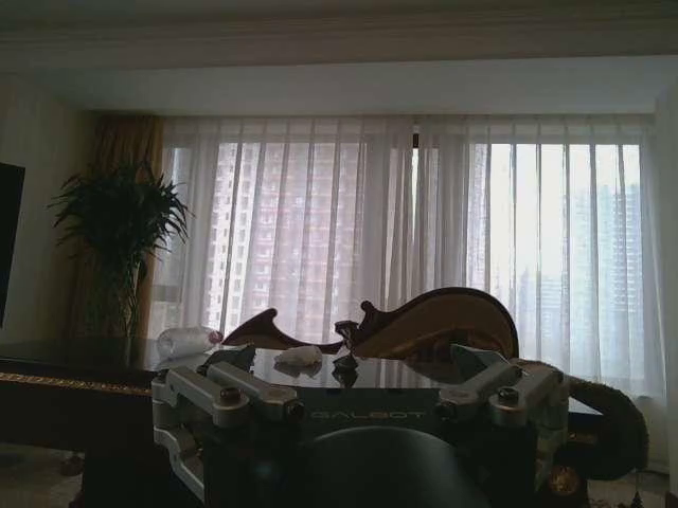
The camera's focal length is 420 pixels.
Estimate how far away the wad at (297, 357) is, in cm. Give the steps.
Physical size ≈ 10.1 cm
Endpoints: (275, 359), (321, 355)
Size in the image = √((321 − 275)² + (359 − 355)²) = 46 px
Depth = focal length × physical size ÷ size in the image = 420 × 10.1 ÷ 46 = 92.2 cm
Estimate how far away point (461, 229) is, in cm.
287.5
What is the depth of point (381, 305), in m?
2.851
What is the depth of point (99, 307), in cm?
243.4
